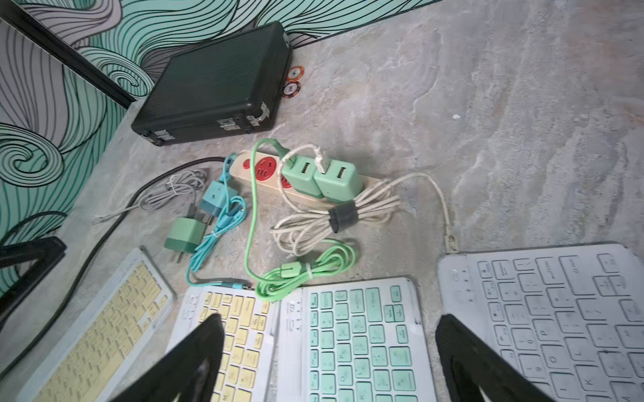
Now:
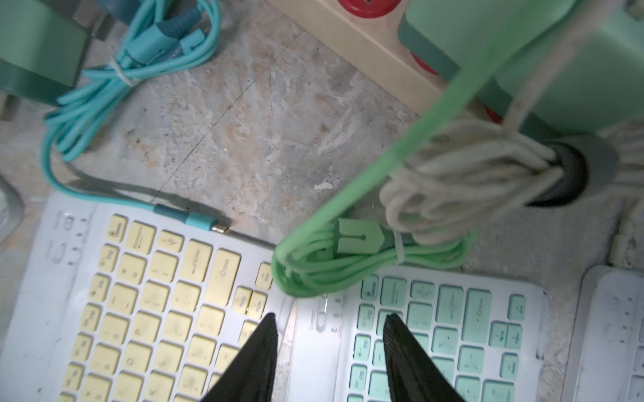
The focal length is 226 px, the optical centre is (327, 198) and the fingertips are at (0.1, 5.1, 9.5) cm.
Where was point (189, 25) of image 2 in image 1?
[237, 210]
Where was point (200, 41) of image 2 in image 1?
[240, 214]
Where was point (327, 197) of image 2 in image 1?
[291, 260]
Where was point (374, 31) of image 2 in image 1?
[291, 190]
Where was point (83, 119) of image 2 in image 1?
[200, 255]
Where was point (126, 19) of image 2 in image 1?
[217, 216]
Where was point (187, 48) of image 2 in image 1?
[236, 218]
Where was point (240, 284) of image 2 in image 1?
[255, 313]
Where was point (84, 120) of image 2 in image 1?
[201, 255]
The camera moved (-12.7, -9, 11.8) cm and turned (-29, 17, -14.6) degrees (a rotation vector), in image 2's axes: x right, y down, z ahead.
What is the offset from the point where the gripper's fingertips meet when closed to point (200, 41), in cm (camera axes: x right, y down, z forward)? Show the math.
Same point in image 1: (240, 214)
Lens distortion: small
Corrected for the turn = (240, 214) rotated by (29, -17, 14.6) degrees = (144, 40)
Disparity in x = 144 - 200 = -56 px
Pixels from centre = 144 - 327 = -183 px
Depth = (focal length · move right - pixels from centre · move ahead) / disparity = (226 · (-12.7) - (-183) · 11.8) / (-56) = (-2870.2 - (-2159.4)) / (-56) = -710.8 / (-56) = 12.7 cm
Right of the camera ≈ -7.2 cm
Down from the camera ≈ -8.3 cm
From the fingertips = (right, down, depth) - fingertips = (-7.2, -8.3, 12.7) - (0.1, 5.1, 9.5) = (-7.3, -13.4, 3.2) cm
Is that point where the fingertips would close? no
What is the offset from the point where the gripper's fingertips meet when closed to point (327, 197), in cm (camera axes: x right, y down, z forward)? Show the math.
Same point in image 1: (291, 260)
Lens distortion: small
Corrected for the turn = (291, 260) rotated by (29, -17, 14.6) degrees = (215, 122)
Disparity in x = 215 - 327 = -112 px
Pixels from centre = 215 - 327 = -112 px
Depth = (focal length · move right - pixels from centre · move ahead) / disparity = (226 · (-12.7) - (-112) · 11.8) / (-112) = (-2870.2 - (-1321.6)) / (-112) = -1548.6 / (-112) = 13.8 cm
Right of the camera = (x - centre x) · depth / focal length = (327 - 327) · 13.8 / 226 = 0.0 cm
Down from the camera = (y - centre y) · depth / focal length = (197 - 198) · 13.8 / 226 = -0.1 cm
From the fingertips = (right, down, depth) - fingertips = (0.0, -0.1, 13.8) - (0.1, 5.1, 9.5) = (-0.1, -5.2, 4.3) cm
Is that point where the fingertips would close? no
